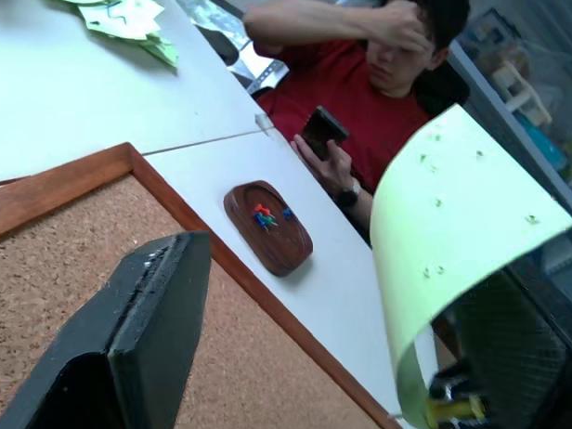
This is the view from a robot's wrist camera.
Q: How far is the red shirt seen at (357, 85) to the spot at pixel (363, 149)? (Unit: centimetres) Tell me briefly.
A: My estimate is 15.7 cm.
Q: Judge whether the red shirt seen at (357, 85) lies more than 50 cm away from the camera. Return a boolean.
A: True
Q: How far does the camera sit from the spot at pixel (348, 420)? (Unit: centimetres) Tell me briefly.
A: Maybe 26.3 cm.
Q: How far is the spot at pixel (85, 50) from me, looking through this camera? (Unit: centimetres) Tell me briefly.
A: Close to 31.0 cm.
